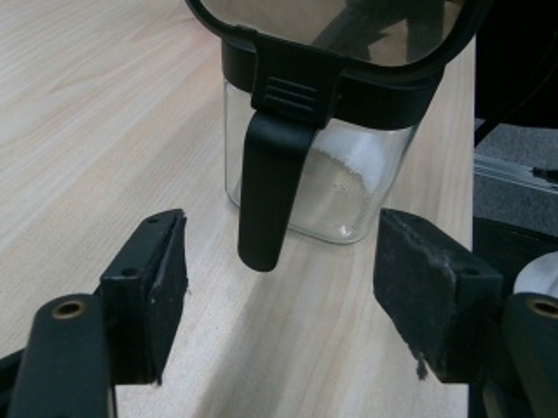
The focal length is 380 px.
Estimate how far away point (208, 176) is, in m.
0.199
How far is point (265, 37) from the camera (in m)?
0.098
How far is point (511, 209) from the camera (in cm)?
96.6
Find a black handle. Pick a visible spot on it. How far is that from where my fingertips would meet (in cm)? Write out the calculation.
Where the fingertips would meet: pixel (283, 234), depth ≈ 11.4 cm
Black handle: pixel (279, 136), depth ≈ 10.5 cm
Ahead = object depth - fingertip depth = 10.5 - 11.4 = -0.9 cm
Right of the fingertips ≈ -0.2 cm
Down from the fingertips ≈ -2.8 cm
Distance = √(ahead² + right² + down²) = √((-0.9)² + (-0.2)² + (-2.8)²) = 2.9 cm
